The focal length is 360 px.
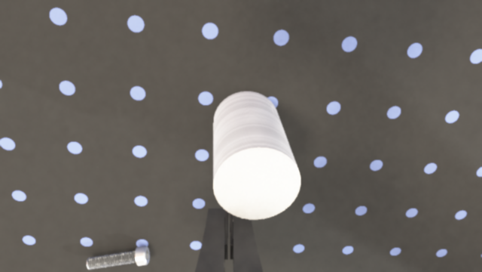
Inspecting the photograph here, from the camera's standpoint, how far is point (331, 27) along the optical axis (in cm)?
13.9

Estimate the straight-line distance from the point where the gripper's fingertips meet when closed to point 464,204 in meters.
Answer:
0.129

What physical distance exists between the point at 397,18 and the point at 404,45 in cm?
1.2

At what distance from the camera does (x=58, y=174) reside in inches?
6.39

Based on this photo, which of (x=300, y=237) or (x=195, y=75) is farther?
(x=300, y=237)

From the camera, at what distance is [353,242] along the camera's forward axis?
195mm

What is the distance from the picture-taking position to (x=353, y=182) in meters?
0.175

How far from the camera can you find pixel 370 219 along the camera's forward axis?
7.39 inches

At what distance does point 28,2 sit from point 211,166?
0.312ft

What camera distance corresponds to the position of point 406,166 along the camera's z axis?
0.173m

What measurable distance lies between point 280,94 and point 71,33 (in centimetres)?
8.4

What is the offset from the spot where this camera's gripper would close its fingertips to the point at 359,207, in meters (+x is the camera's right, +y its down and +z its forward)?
(0.065, 0.006, 0.041)

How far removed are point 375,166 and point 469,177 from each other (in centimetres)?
5.0

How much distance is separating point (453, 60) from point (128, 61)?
132 mm

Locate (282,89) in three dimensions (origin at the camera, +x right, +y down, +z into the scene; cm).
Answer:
(1.7, -1.9, 15.0)

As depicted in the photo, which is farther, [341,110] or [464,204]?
[464,204]

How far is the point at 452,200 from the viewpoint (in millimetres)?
185

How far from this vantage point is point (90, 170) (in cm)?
16.3

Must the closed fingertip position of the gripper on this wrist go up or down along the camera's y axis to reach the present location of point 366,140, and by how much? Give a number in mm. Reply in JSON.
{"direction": "up", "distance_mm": 29}

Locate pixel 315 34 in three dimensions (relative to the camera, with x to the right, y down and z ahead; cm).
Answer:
(2.9, -3.9, 14.0)

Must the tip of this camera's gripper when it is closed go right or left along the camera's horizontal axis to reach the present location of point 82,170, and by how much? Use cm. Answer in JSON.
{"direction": "left", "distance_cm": 6.7}

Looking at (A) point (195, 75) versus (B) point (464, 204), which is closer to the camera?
(A) point (195, 75)

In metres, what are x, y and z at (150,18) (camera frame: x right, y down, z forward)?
(-0.034, -0.044, 0.133)

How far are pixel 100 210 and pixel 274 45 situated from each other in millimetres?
113

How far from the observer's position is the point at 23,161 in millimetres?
158
